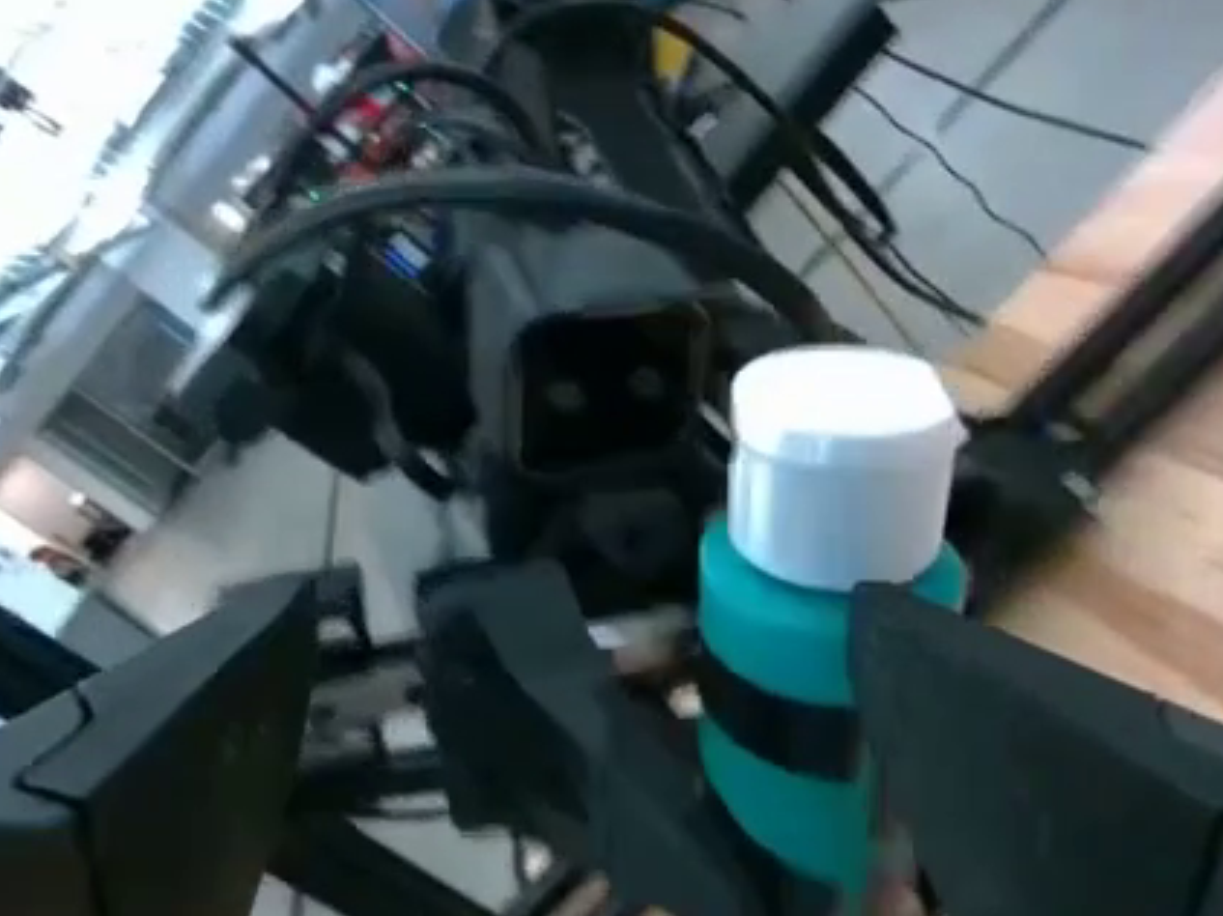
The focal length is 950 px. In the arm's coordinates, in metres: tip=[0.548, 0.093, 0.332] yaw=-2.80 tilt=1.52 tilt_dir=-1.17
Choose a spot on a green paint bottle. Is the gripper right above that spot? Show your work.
Green paint bottle: at (821, 659)
Going straight down, the gripper lands at: (826, 797)
Offset right in the image: about 0.012 m
Offset up in the image: about 0.005 m
Image right, in the arm's axes = (cos(yaw), sin(yaw)) = (cos(-2.80), sin(-2.80)) = (-0.942, -0.335)
Image up, in the arm's axes = (-sin(yaw), cos(yaw)) = (0.335, -0.942)
Move = offset right * image right + offset up * image up = 0.012 * (-0.942, -0.335) + 0.005 * (0.335, -0.942) = (-0.010, -0.009) m
Goal = tip + move = (0.548, 0.093) + (-0.010, -0.009) = (0.538, 0.084) m
Distance to move = sqrt((-0.010)^2 + (-0.009)^2) = 0.013 m
Lined up (within 0.02 m)? 0.013 < 0.02, so yes
